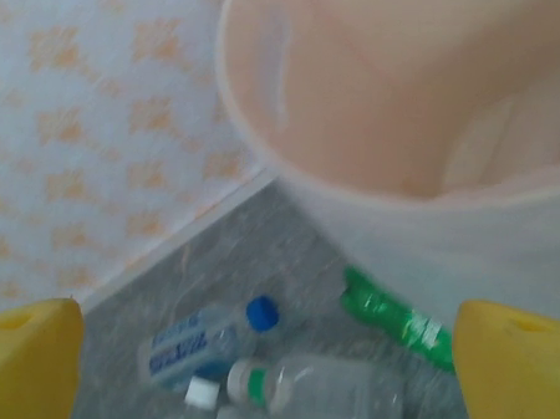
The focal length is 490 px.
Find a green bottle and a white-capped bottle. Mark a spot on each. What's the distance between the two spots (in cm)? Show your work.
Green bottle: pixel (416, 331), depth: about 37.0 cm
White-capped bottle: pixel (321, 395), depth: about 39.2 cm
Offset in the image plane: about 9.3 cm
Depth offset = 39.2 - 37.0 = 2.2 cm
Straight-line distance = sqrt(offset in the image plane^2 + depth offset^2) = sqrt(9.3^2 + 2.2^2) = 9.6 cm
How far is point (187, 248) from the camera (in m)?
0.637
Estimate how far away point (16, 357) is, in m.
0.070
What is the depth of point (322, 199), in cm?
18.2
